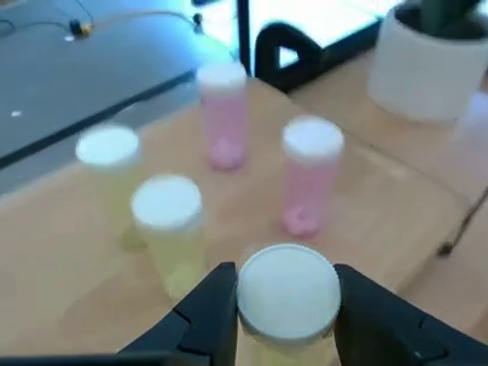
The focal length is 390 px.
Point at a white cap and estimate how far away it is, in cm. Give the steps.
Position in the image: (288, 277)
Opposite edges: (288, 244), (288, 342)
Size in pixels = 342 − 244 = 98 px
Real size ≈ 2.5 cm
Distance = focal length × real size ÷ size in pixels = 390 × 2.5 ÷ 98 = 9.9 cm
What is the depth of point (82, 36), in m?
2.39
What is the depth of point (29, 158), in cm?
166.8
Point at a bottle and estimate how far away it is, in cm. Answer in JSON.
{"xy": [220, 77], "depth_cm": 20.3}
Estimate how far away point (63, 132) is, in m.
1.78
